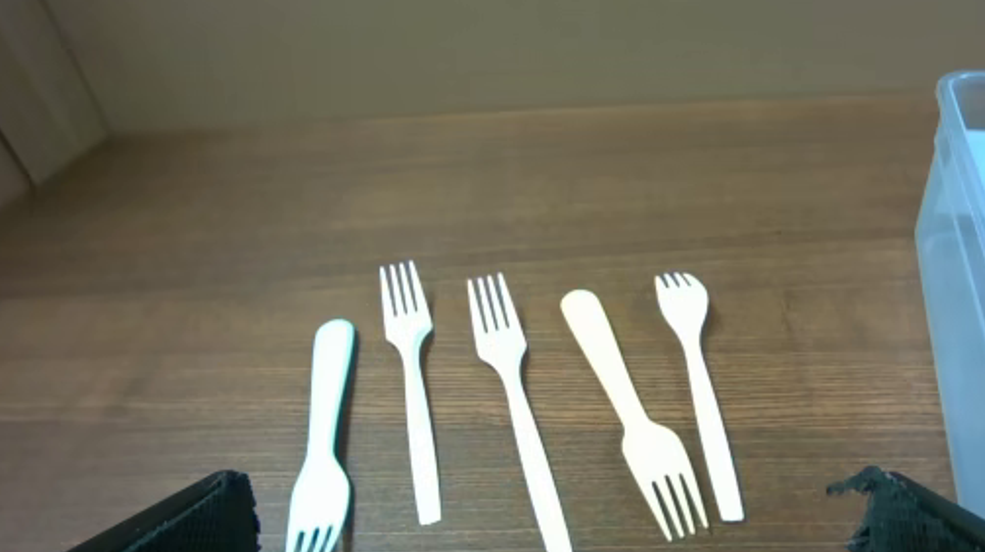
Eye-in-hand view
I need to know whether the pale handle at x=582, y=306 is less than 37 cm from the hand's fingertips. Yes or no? yes
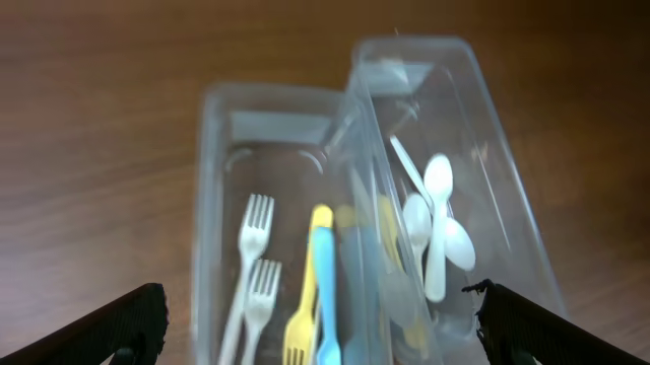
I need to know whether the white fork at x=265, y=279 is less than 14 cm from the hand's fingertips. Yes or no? no
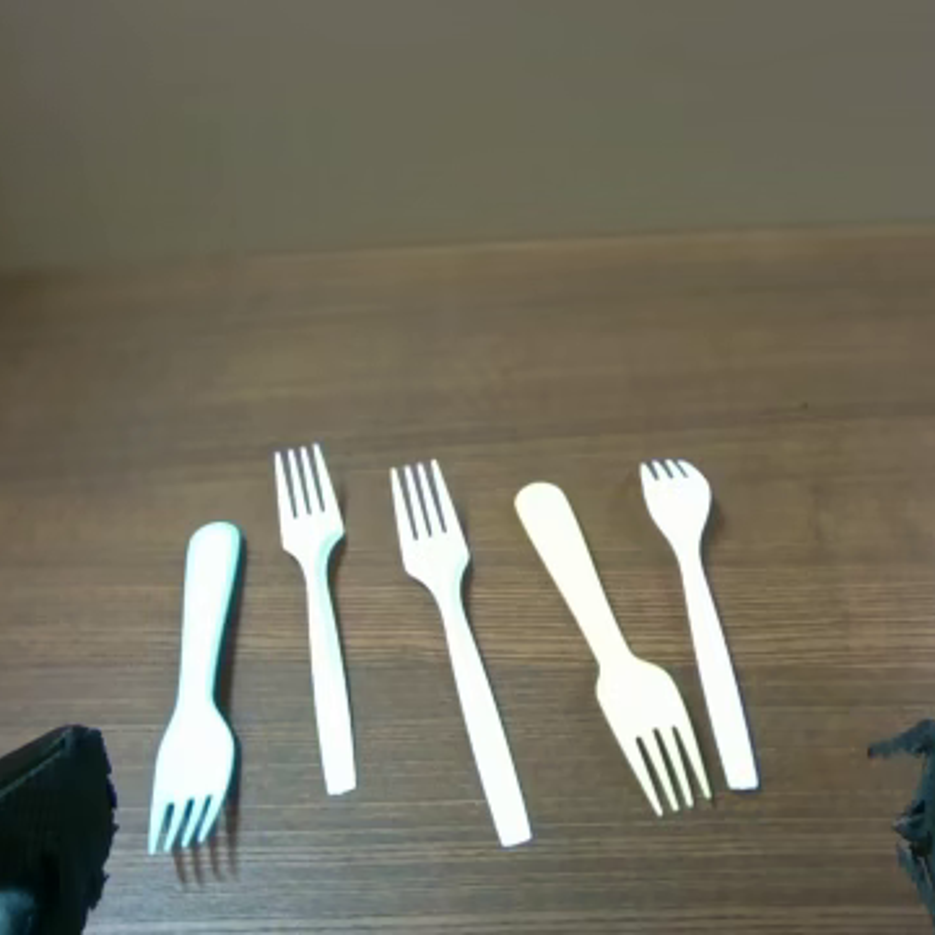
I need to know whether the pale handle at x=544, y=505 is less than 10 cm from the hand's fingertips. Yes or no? no
